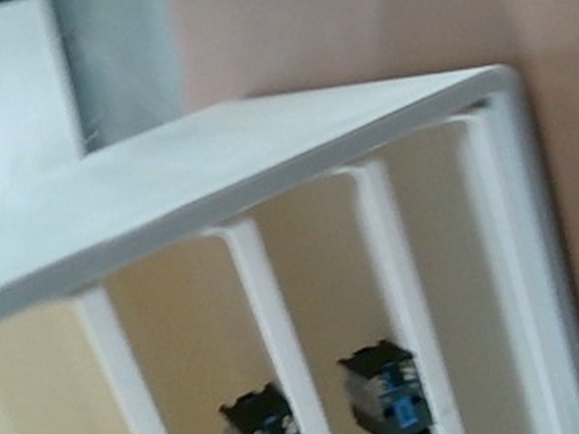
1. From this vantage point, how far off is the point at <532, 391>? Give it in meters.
0.422 m.
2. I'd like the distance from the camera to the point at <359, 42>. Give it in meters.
The point at <359, 42> sits about 0.483 m away.
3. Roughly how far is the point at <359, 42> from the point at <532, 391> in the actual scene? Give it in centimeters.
Roughly 23.0 cm.
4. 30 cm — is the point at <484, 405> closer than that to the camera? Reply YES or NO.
NO
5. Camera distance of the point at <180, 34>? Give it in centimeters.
Depth: 73.9 cm.
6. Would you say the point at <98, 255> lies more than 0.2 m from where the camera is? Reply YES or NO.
YES
